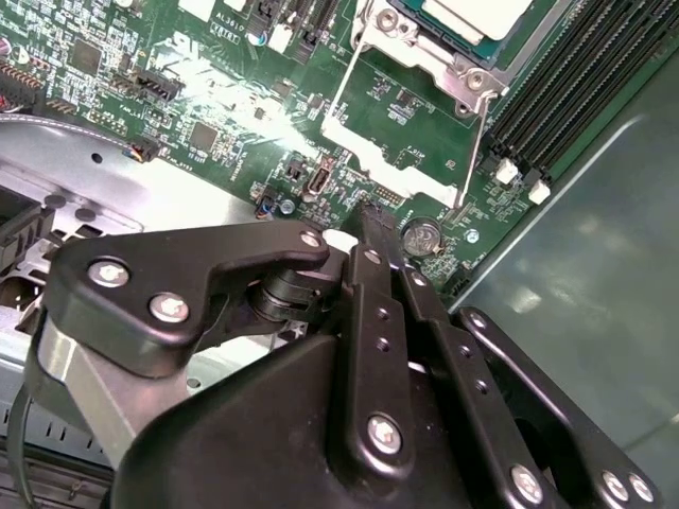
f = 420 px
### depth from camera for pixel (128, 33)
17.9 cm

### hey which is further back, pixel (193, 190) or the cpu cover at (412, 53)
pixel (193, 190)

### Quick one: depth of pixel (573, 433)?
9.3 cm

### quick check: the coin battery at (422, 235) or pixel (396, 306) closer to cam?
pixel (396, 306)

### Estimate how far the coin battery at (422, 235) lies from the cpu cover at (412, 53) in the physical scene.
9.0 cm

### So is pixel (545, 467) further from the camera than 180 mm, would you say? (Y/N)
N

